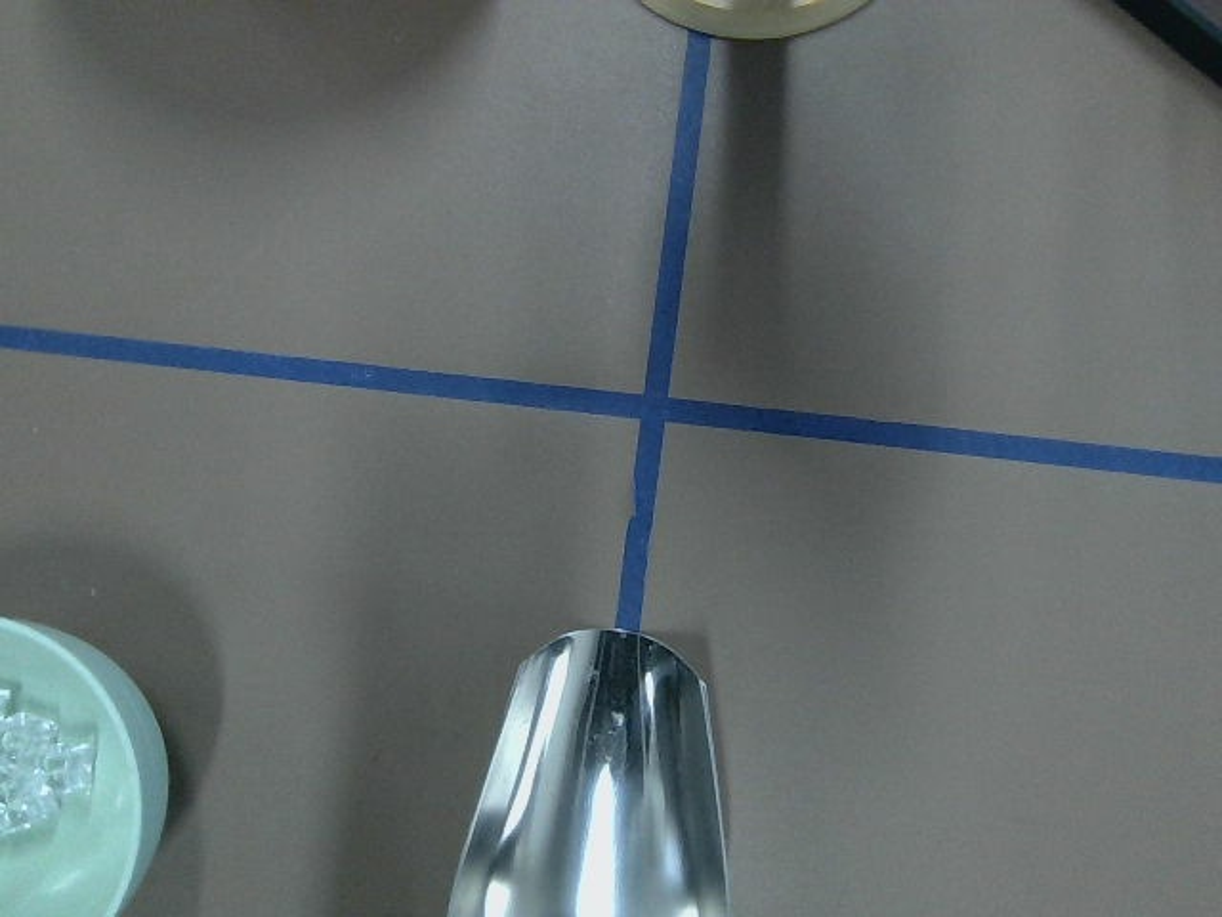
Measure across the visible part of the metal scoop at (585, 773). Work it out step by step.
Actual span ≈ 8.5 cm
Opposite edges: (489, 773), (715, 773)
Apparent span = 715 - 489 = 226 px
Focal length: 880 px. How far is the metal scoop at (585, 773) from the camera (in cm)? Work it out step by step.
Distance from the camera = focal length · actual span / apparent span = 880 · 8.5 / 226 = 33.1 cm
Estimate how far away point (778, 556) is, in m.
0.353
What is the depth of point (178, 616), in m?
0.363
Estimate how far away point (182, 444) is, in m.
0.368
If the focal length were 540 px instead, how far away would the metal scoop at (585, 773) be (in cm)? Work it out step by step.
Distance from the camera = focal length · actual span / apparent span = 540 · 8.5 / 226 = 20.3 cm
